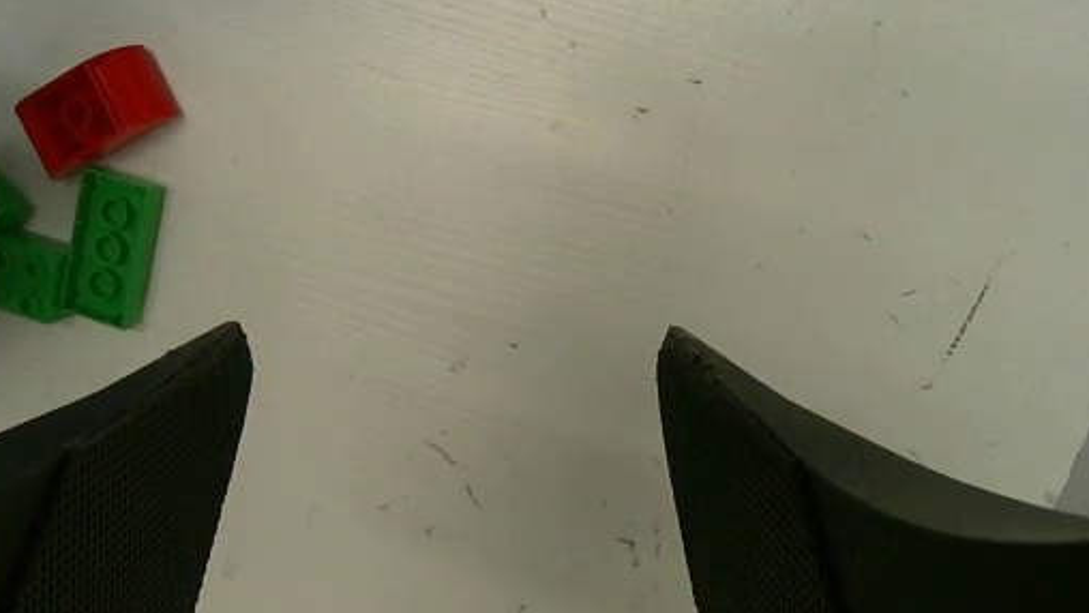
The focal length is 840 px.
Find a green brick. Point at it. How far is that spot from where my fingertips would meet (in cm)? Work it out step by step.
Where the fingertips would meet: pixel (451, 344), depth ~ 14.9 cm
Green brick: pixel (116, 206), depth ~ 35.3 cm
Forward = object depth - fingertip depth = 35.3 - 14.9 = 20.4 cm
Right of the fingertips ~ -15.0 cm
Down from the fingertips ~ -3.5 cm
Distance = sqrt(forward**2 + right**2 + down**2) = sqrt(20.4**2 + (-15.0)**2 + (-3.5)**2) = 25.6 cm
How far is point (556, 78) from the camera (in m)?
0.320
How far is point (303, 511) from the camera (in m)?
0.369
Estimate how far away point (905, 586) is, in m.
0.061
